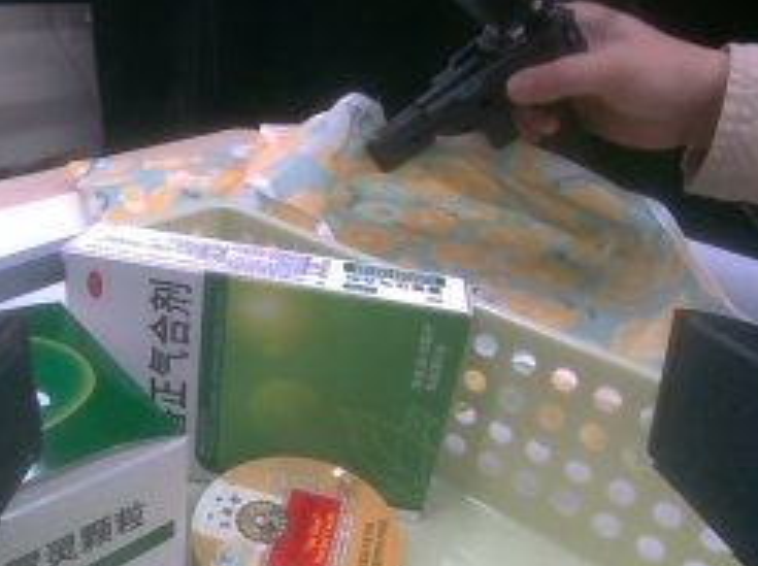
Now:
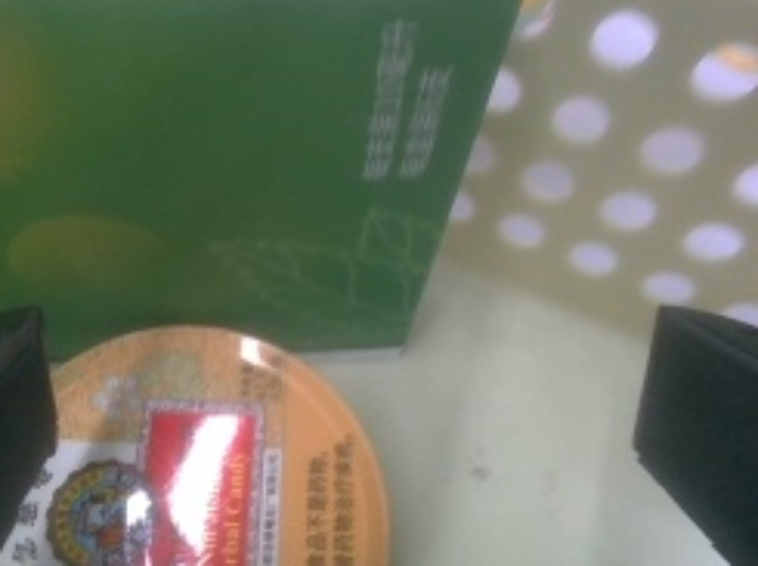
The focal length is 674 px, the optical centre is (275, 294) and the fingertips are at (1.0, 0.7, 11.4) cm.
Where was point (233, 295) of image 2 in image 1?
[342, 445]
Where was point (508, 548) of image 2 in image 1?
out of view
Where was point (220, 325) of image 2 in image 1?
[330, 466]
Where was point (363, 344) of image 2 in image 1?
[400, 503]
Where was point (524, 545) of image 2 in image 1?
out of view
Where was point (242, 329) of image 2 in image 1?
[340, 472]
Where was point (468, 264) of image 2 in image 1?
[464, 486]
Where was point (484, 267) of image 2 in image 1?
[473, 488]
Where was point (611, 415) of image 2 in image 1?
out of view
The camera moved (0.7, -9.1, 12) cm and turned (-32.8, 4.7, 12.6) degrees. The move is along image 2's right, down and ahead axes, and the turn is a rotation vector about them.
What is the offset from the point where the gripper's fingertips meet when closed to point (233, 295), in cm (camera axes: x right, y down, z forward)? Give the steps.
In image 1: (342, 445)
Lens distortion: small
Without the rotation = (342, 445) rotated by (32.8, -4.7, -12.6) degrees = (275, 37)
Disparity in y = 37 − 295 = -258 px
Pixels from centre = 37 − 294 = -257 px
Depth = (focal length × move down − pixels from centre × move ahead) ÷ disparity = (674 × (-9.1) − (-257) × 12) ÷ (-258) = (-6133.4 − (-3084)) ÷ (-258) = -3049.4 ÷ (-258) = 11.8 cm
Right of the camera = (x − centre x) × depth ÷ focal length = (233 − 275) × 11.8 ÷ 674 = -0.7 cm
Down from the camera = (y − centre y) × depth ÷ focal length = (295 − 294) × 11.8 ÷ 674 = 0.0 cm
From the fingertips = (right, down, depth) − fingertips = (-0.7, 0.0, 11.8) − (1.0, 0.7, 11.4) = (-1.7, -0.7, 0.4) cm
Would the fingertips close on that exact spot? maybe
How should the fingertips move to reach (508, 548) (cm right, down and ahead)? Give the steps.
In image 1: out of view, so can't triangulate
Depth ≈ 12.9 cm
Right of the camera = (x − centre x) × depth ÷ focal length = (508 − 275) × 12.9 ÷ 674 = 4.5 cm
Down from the camera = (y − centre y) × depth ÷ focal length = (548 − 294) × 12.9 ÷ 674 = 4.9 cm
From the fingertips = (right, down, depth) − fingertips = (4.5, 4.9, 12.9) − (1.0, 0.7, 11.4) = (3.5, 4.2, 1.5) cm
Would the fingertips close on that exact spot? no
